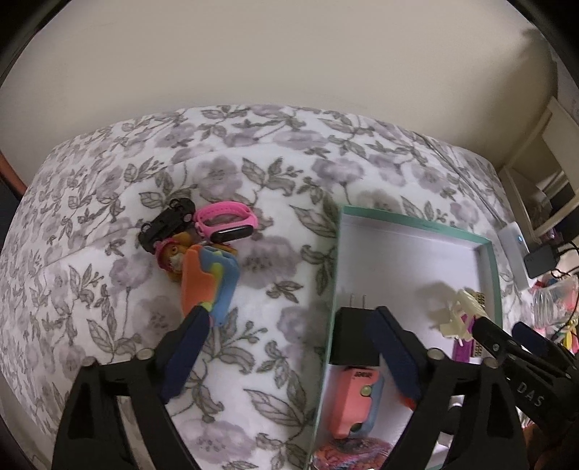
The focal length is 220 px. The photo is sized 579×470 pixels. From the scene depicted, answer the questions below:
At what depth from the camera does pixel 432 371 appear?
0.198 feet

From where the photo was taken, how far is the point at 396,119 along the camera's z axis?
333 mm

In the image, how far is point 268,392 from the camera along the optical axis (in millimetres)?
171

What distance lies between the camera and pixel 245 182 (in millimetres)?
259

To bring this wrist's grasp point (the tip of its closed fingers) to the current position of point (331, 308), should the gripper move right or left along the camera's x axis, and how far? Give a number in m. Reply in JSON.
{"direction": "right", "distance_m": 0.036}

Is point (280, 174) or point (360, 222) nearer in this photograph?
point (360, 222)

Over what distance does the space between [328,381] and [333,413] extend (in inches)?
1.24

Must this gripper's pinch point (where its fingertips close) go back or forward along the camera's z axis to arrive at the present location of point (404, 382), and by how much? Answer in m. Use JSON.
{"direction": "back", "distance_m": 0.061}

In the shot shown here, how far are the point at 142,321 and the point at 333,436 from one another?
224 millimetres

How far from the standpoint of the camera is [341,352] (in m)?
0.161

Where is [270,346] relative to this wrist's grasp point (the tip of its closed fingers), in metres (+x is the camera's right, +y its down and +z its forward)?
(-0.016, 0.055, 0.059)

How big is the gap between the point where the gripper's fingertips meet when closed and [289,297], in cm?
7.9

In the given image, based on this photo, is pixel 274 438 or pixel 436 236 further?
pixel 436 236

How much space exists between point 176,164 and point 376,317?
29.6 centimetres

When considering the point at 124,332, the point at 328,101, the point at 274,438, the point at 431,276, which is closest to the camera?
the point at 274,438

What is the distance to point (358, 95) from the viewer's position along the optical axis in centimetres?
30.9

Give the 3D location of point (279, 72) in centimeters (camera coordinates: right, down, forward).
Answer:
(-1.6, -29.6, 28.8)

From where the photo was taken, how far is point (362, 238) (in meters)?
0.233

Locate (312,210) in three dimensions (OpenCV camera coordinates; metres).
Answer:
(0.027, -0.042, 0.247)

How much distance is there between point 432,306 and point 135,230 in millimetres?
359

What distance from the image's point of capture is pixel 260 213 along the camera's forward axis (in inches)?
9.62

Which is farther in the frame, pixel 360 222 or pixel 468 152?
pixel 468 152

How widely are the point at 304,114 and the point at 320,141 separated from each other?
0.078 metres

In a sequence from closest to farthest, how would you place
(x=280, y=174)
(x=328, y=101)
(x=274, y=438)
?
(x=274, y=438) → (x=280, y=174) → (x=328, y=101)

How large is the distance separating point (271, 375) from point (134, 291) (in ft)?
0.567

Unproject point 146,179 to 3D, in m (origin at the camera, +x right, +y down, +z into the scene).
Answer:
(-0.203, -0.098, 0.261)

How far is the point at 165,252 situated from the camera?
0.619ft
